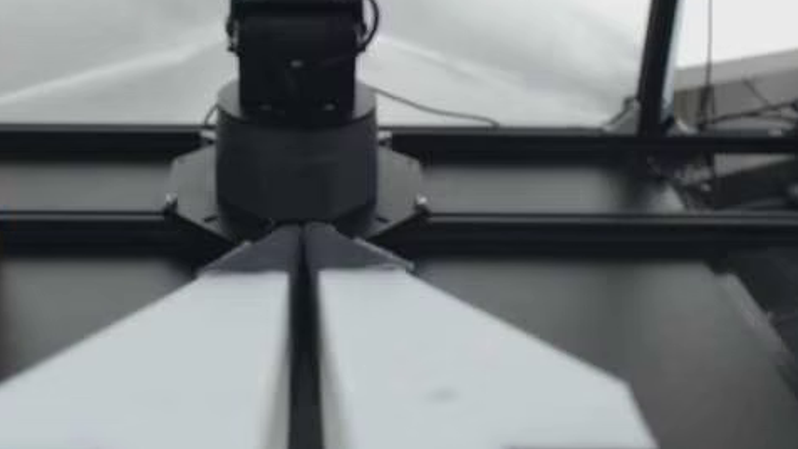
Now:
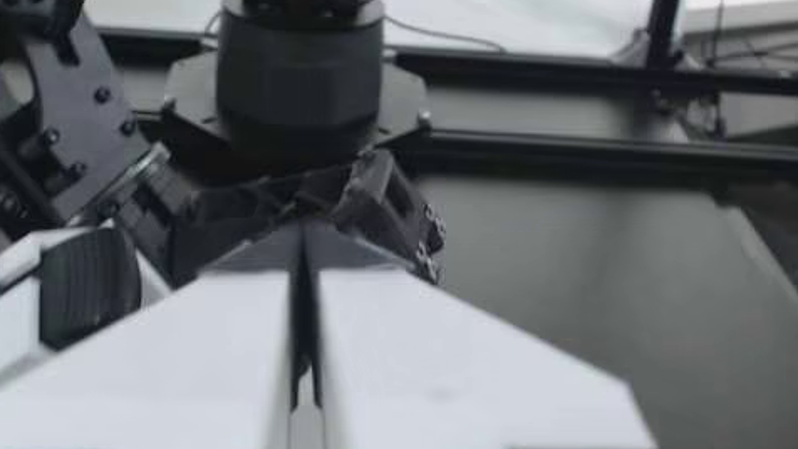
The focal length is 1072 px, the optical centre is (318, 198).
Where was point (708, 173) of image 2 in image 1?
[705, 242]
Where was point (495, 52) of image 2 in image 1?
[489, 127]
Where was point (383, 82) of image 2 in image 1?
[379, 169]
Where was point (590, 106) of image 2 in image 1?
[586, 179]
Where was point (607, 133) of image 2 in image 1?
[604, 206]
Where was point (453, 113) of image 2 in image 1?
[451, 195]
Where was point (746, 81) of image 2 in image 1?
[738, 142]
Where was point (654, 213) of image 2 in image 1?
[653, 288]
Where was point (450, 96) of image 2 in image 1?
[446, 177]
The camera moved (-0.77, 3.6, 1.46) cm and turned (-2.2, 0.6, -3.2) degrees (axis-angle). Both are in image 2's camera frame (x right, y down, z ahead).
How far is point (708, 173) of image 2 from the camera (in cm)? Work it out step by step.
In image 1: (705, 242)
Lens distortion: small
With the camera's turn undone = (705, 242) rotated by (2.2, -0.6, 3.2) degrees = (690, 222)
Shift in y = 222 − 173 = 49 px
Pixels from centre = 222 − 198 = 24 px
Depth = (focal length × move down − pixels from centre × move ahead) ÷ shift = (1072 × 3.6 − 24 × 1.46) ÷ 49 = (3859.2 − 35.04) ÷ 49 = 3824.16 ÷ 49 = 78.0 cm
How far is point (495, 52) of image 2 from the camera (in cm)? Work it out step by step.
In image 1: (489, 127)
Lens distortion: small
With the camera's turn undone = (489, 127) rotated by (2.2, -0.6, 3.2) degrees = (483, 95)
Shift in y = 95 − 52 = 43 px
Pixels from centre = 95 − 198 = -103 px
Depth = (focal length × move down − pixels from centre × move ahead) ÷ shift = (1072 × 3.6 − (-103) × 1.46) ÷ 43 = (3859.2 − (-150.38)) ÷ 43 = 4009.58 ÷ 43 = 93.2 cm
